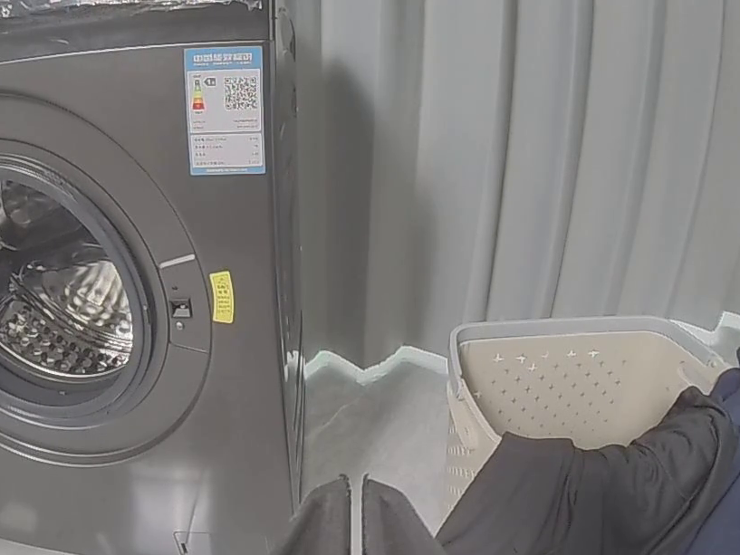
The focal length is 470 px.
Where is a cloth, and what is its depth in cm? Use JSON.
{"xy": [560, 529], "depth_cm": 40.7}
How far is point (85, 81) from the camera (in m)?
0.374
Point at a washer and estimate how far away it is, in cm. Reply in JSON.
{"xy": [41, 259], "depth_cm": 75.4}
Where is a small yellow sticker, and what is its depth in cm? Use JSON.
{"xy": [222, 278], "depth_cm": 44.5}
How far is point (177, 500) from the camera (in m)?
0.545
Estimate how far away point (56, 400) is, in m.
0.514
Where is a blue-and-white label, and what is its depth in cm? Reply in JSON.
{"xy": [222, 80], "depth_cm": 38.2}
